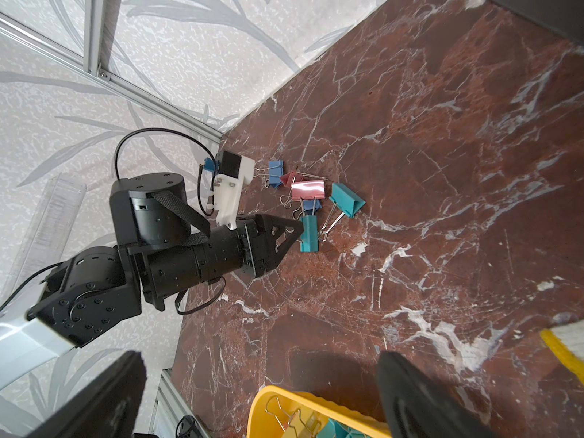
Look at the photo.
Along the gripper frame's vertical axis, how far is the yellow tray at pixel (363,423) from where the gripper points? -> Down by 14.3 centimeters.
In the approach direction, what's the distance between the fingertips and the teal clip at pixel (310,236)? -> Around 25.3 centimeters.
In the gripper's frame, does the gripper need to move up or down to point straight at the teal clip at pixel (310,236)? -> Down.
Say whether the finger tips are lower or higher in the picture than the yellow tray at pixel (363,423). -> Higher.
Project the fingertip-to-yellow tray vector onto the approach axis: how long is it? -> Around 5.0 centimeters.
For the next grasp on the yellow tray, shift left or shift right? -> Right.
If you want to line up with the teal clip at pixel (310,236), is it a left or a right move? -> Right.
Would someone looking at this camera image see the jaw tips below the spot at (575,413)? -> No.
